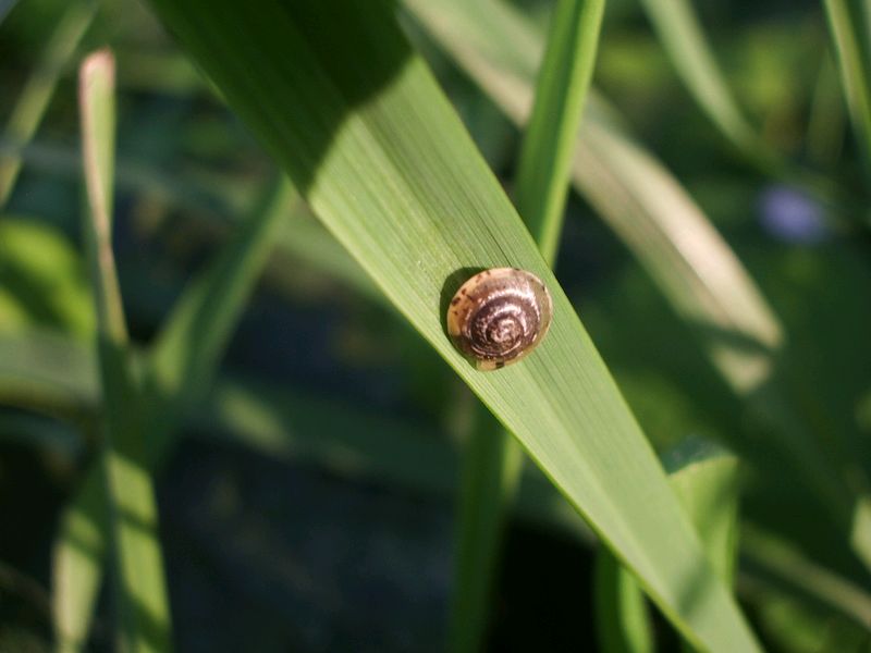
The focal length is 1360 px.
> Distance, the snail shell near (499, 316) to the small purple flower near (792, 216)?
The distance is about 0.176m.
> How far from the camera would you say the snail shell near (499, 316) is?
It's roughly 0.128m from the lens.
> Identify whichever of the small purple flower near (792, 216) and the point at (189, 368) lies farther from the camera.
I think the small purple flower near (792, 216).
> in the picture how much farther away the point at (811, 328) is than the point at (500, 374)
About 0.124m.
> I want to know how far the point at (189, 368) is from the point at (500, 374).
I get 0.058m.
> Work out how far the point at (358, 241) is from the camera's viewpoint.
Roughly 0.119m from the viewpoint.
